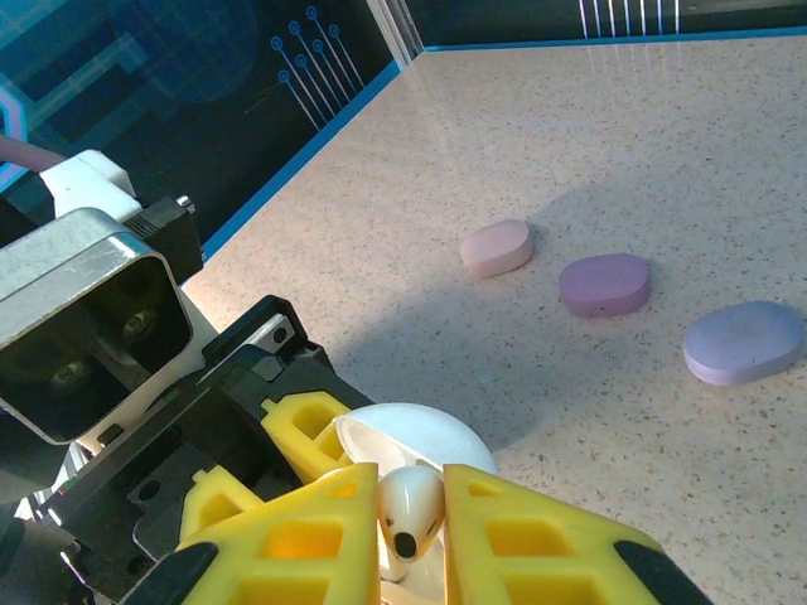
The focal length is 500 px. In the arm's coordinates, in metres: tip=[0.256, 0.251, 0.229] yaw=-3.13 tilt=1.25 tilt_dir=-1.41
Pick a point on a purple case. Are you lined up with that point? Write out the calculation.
Purple case: at (604, 282)
Spot straight below the gripper: (412, 490)
Offset right in the image ≈ 0.063 m
Offset up in the image ≈ 0.204 m
Image right, in the arm's axes = (cos(yaw), sin(yaw)) = (cos(-3.13), sin(-3.13)) = (-1.000, -0.012)
Image up, in the arm's axes = (-sin(yaw), cos(yaw)) = (0.012, -1.000)
Move = offset right · image right + offset up · image up = 0.063 · (-1.000, -0.012) + 0.204 · (0.012, -1.000) = (-0.061, -0.205) m
Goal = tip + move = (0.256, 0.251) + (-0.061, -0.205) = (0.195, 0.046) m
Distance to move = √((-0.061)² + (-0.205)²) = 0.214 m
Lined up (within 0.02 m)? 0.214 ≥ 0.02, so no
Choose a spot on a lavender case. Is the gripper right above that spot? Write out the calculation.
Lavender case: at (744, 340)
Spot straight below the gripper: (412, 490)
Offset right in the image ≈ 0.121 m
Offset up in the image ≈ 0.134 m
Image right, in the arm's axes = (cos(yaw), sin(yaw)) = (cos(-3.13), sin(-3.13)) = (-1.000, -0.012)
Image up, in the arm's axes = (-sin(yaw), cos(yaw)) = (0.012, -1.000)
Move = offset right · image right + offset up · image up = 0.121 · (-1.000, -0.012) + 0.134 · (0.012, -1.000) = (-0.119, -0.135) m
Goal = tip + move = (0.256, 0.251) + (-0.119, -0.135) = (0.137, 0.116) m
Distance to move = √((-0.119)² + (-0.135)²) = 0.180 m
Lined up (within 0.02 m)? 0.180 ≥ 0.02, so no
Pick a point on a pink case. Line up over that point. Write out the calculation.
Pink case: at (496, 247)
Spot straight below the gripper: (412, 490)
Offset right in the image ≈ -0.004 m
Offset up in the image ≈ 0.272 m
Image right, in the arm's axes = (cos(yaw), sin(yaw)) = (cos(-3.13), sin(-3.13)) = (-1.000, -0.012)
Image up, in the arm's axes = (-sin(yaw), cos(yaw)) = (0.012, -1.000)
Move = offset right · image right + offset up · image up = -0.004 · (-1.000, -0.012) + 0.272 · (0.012, -1.000) = (0.007, -0.272) m
Goal = tip + move = (0.256, 0.251) + (0.007, -0.272) = (0.263, -0.021) m
Distance to move = √(0.007² + (-0.272)²) = 0.272 m
Lined up before the move (within 0.02 m)? 0.272 ≥ 0.02, so no
